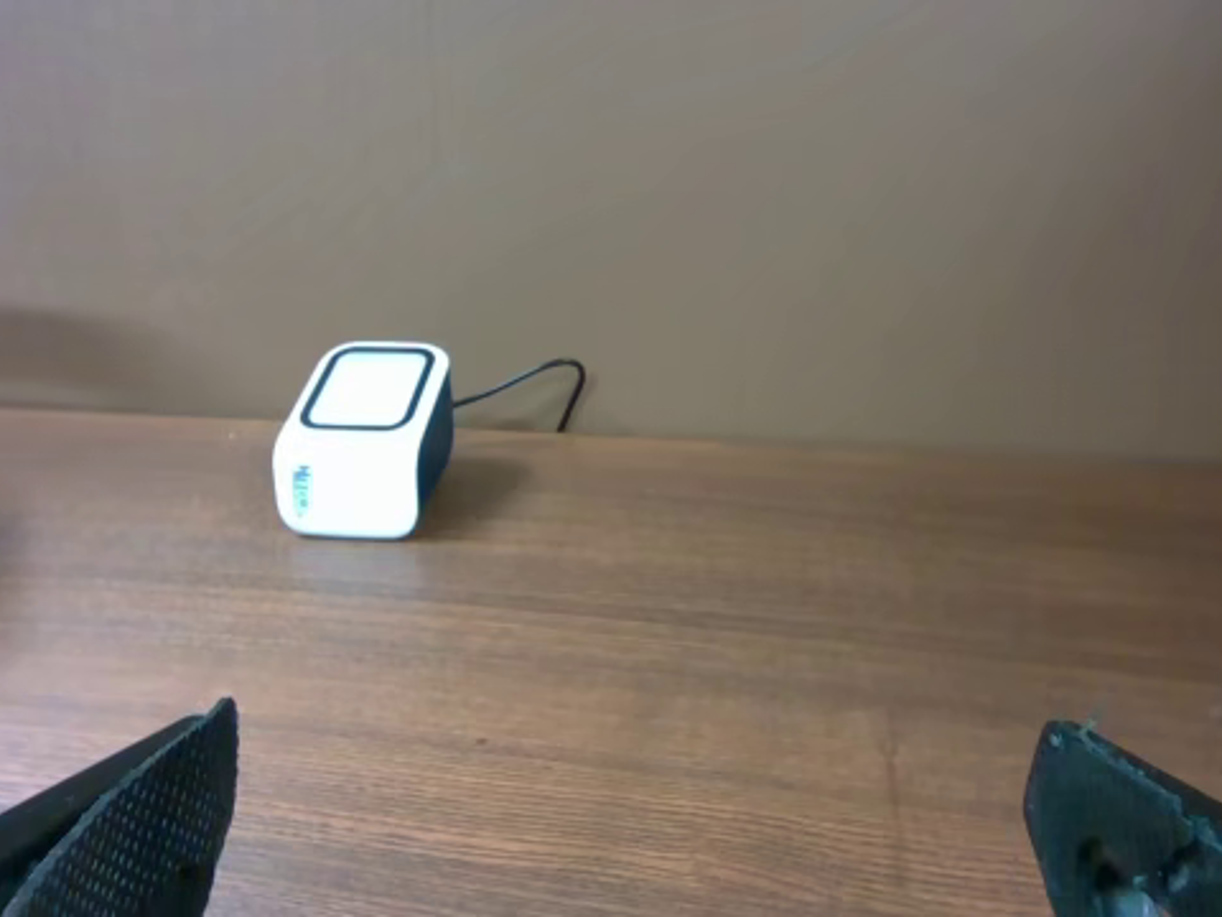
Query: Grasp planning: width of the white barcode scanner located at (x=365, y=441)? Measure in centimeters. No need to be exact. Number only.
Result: 10
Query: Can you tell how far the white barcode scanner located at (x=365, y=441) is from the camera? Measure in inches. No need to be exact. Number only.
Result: 19
